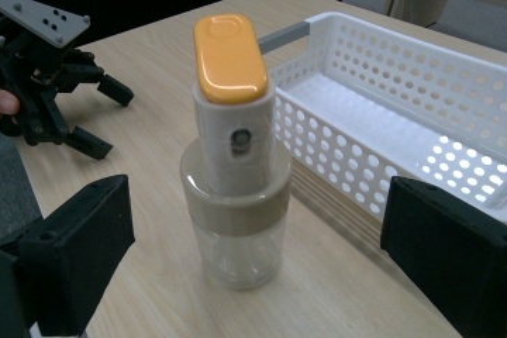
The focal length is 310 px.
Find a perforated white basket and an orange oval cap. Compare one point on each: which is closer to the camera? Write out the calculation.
Perforated white basket: pixel (395, 107), depth: about 34.7 cm
Orange oval cap: pixel (231, 66), depth: about 11.6 cm
Comparison: 11.6 < 34.7
Answer: orange oval cap
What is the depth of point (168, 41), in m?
0.508
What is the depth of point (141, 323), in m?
0.210
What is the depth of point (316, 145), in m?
0.260
